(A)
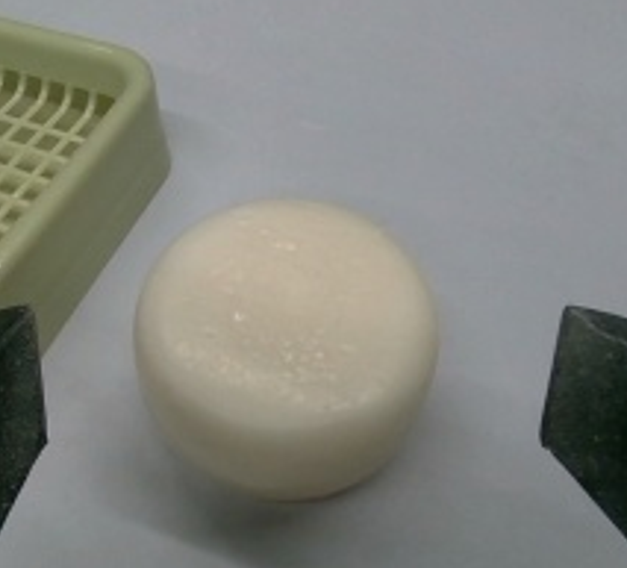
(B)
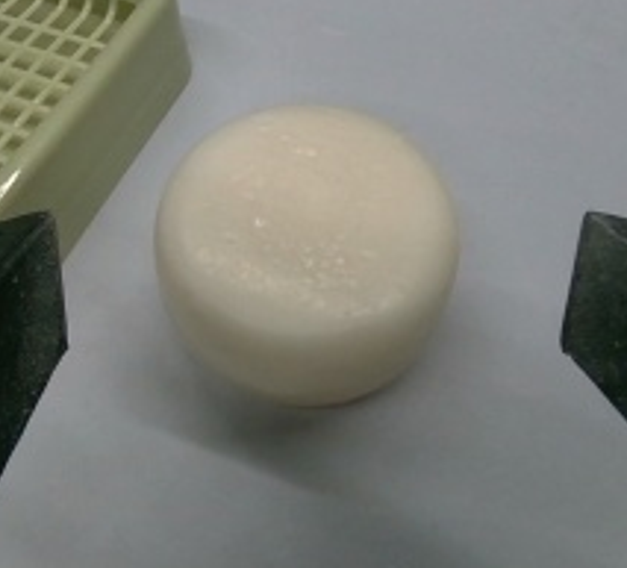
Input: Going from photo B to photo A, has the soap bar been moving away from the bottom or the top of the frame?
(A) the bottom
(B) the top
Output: B
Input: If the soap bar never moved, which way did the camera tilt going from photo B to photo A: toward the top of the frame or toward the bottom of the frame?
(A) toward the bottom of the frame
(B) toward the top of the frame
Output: B
